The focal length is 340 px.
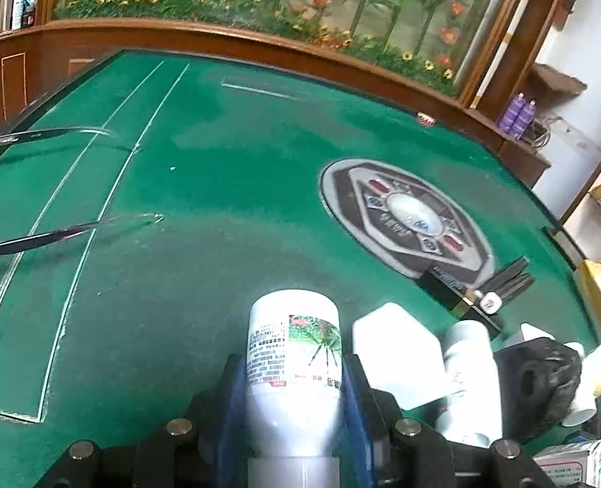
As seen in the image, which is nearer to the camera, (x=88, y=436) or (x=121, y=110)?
(x=88, y=436)

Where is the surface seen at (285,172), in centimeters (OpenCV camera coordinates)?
(-1.3, -6.3, 29.1)

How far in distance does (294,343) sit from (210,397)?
0.031m

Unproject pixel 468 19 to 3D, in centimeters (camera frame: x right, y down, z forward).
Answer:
(73.8, -101.2, 111.7)

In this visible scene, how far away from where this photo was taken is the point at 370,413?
3.11 inches

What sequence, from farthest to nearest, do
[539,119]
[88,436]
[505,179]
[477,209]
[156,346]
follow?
[539,119], [505,179], [477,209], [156,346], [88,436]

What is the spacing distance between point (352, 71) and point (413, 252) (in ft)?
3.695

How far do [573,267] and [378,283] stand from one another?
1.294ft

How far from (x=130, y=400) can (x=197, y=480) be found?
7.7 centimetres

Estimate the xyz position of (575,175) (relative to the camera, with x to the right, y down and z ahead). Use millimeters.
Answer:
(1365, -378, 1249)

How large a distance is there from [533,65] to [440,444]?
71.88 inches

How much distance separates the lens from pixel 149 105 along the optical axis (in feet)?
1.063

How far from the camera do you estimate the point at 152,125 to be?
29.1cm

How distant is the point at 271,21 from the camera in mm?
1061

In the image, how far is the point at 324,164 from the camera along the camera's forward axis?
1.071 ft

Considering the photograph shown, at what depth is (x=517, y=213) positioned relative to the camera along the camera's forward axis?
451 mm

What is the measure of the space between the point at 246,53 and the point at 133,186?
3.468ft

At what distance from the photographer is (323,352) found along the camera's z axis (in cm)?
10.2

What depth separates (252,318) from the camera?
11.6 cm

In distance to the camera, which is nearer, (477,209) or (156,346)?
(156,346)

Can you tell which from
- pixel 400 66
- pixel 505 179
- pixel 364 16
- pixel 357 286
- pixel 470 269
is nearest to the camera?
pixel 357 286

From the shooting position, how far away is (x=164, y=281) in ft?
0.553

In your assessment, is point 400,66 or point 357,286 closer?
point 357,286
